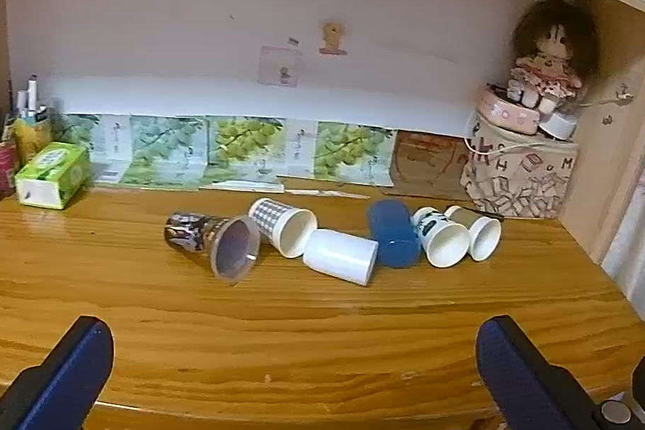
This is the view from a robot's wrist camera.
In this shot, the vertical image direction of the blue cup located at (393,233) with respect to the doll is down.
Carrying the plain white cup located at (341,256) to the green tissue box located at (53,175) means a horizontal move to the left in the frame.
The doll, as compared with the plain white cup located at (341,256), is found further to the right in the image.
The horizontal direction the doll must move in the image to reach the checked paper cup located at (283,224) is left.
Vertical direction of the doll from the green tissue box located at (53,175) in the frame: up
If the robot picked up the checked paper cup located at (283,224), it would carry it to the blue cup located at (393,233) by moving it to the right in the frame.
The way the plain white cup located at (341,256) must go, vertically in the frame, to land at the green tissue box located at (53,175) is up.
